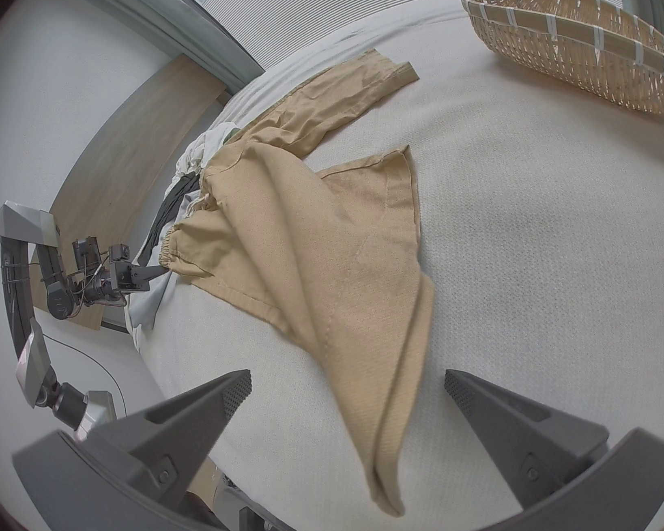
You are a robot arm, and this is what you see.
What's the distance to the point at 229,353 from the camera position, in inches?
I'd say 7.5 inches.

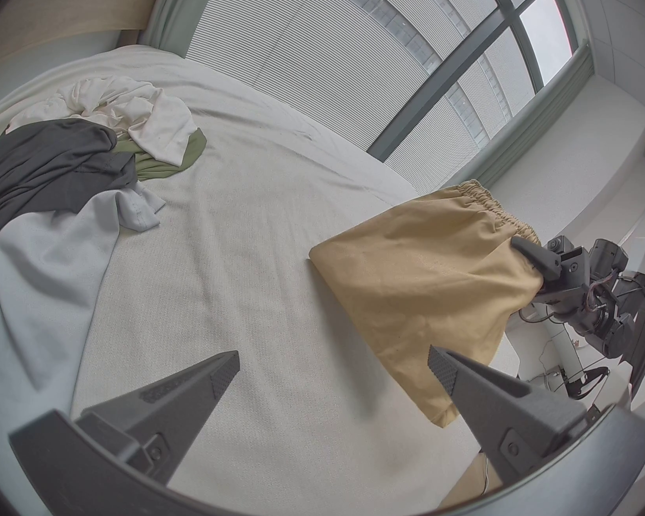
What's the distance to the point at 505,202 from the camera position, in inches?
I'd say 54.1 inches.

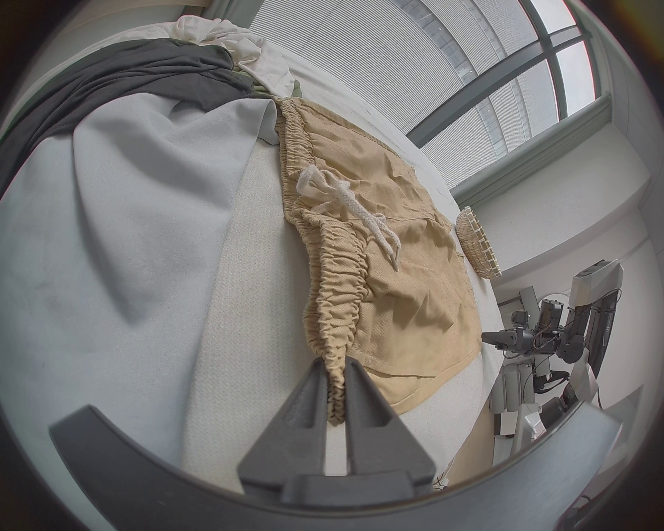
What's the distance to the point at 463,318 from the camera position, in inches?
I'd say 10.1 inches.

